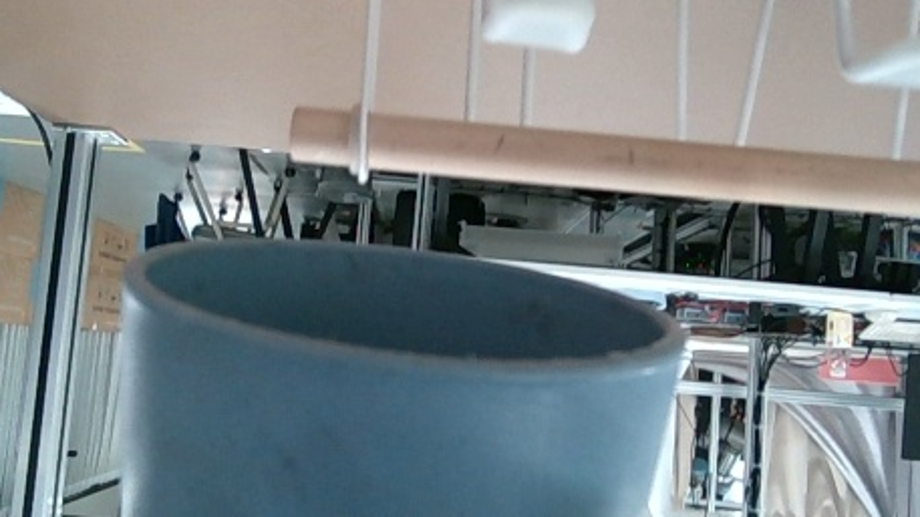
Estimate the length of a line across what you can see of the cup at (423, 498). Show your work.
True span ~ 6.2 cm
Endpoints: (121, 498), (647, 498)
Span in the image = 647 - 121 = 526 px
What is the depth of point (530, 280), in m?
0.13
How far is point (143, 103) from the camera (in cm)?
76.1
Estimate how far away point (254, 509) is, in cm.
7.8
